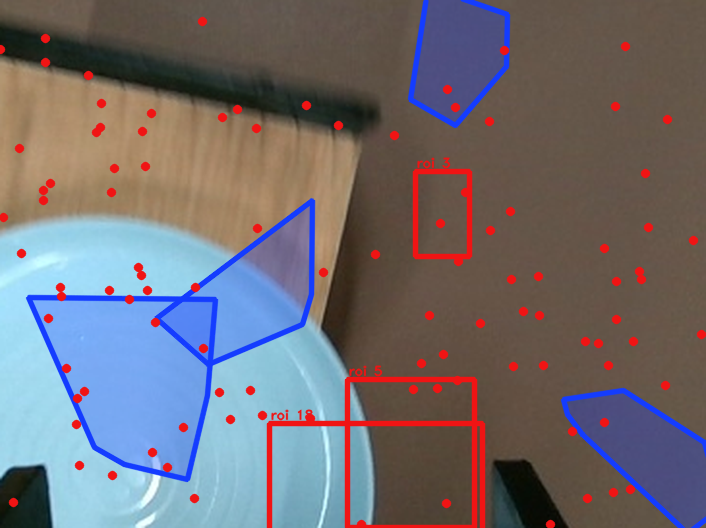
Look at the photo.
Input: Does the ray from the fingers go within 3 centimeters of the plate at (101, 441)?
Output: No
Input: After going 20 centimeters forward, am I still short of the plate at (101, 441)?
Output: No
